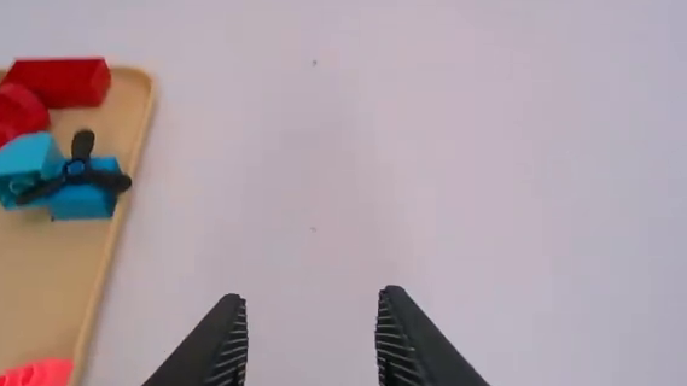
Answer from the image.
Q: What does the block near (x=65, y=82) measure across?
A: Around 3.6cm, I'd say.
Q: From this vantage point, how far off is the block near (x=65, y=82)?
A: It's roughly 32.3cm from the lens.
